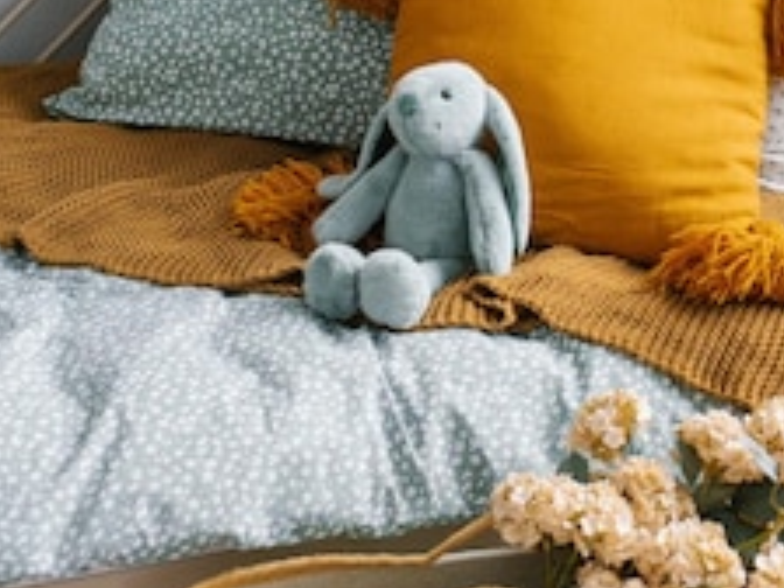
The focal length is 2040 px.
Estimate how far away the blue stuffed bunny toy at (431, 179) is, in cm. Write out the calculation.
Edges: (417, 67), (415, 328)
Physical size ≈ 23.2 cm
Size in pixels = sqrt((417 - 415)^2 + (328 - 67)^2) = 261 px
Distance = focal length * physical size / size in pixels = 2040 * 23.2 / 261 = 181.3 cm
